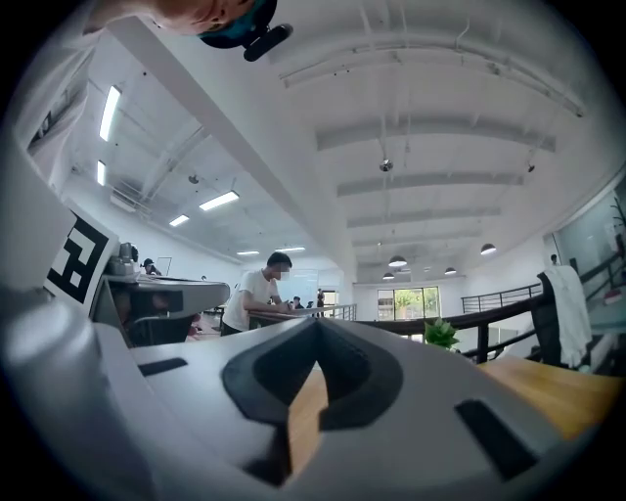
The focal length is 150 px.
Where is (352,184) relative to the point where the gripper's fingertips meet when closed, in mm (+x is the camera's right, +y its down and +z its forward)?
(878, -1522, 3175)

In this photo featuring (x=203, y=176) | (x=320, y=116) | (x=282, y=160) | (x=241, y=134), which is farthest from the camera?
(x=203, y=176)

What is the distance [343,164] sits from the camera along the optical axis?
2762 mm

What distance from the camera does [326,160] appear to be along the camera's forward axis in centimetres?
268.8

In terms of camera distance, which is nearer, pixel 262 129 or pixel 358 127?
pixel 262 129

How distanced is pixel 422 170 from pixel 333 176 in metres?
2.011

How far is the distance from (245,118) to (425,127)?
262.2 cm

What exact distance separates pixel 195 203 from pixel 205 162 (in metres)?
1.987

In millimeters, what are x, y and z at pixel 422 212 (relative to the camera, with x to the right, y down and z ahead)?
(3352, -1069, 4020)

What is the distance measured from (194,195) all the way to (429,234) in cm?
823.0

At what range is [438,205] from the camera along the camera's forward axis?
357.3 cm

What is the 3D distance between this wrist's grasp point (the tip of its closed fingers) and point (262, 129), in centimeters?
148.9

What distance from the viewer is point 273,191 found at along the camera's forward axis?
1.424 metres

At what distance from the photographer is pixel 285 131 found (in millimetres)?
1415

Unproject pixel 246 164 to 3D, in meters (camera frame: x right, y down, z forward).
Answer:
(-0.582, -0.695, 1.097)

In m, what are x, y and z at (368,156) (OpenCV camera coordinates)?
(1.009, -1.740, 2.493)

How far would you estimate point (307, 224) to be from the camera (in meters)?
2.066

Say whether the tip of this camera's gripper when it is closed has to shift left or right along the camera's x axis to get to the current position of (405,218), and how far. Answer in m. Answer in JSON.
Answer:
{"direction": "right", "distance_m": 2.820}

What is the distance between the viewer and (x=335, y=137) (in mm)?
2158

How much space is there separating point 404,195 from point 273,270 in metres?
3.760

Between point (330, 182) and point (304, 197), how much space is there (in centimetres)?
158.5

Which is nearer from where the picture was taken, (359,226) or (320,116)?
(320,116)

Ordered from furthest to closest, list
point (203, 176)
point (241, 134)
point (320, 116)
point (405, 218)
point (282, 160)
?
point (405, 218) → point (203, 176) → point (320, 116) → point (282, 160) → point (241, 134)

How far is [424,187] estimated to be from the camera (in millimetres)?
3028

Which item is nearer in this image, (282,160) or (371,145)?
(282,160)

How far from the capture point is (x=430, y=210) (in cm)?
391.0
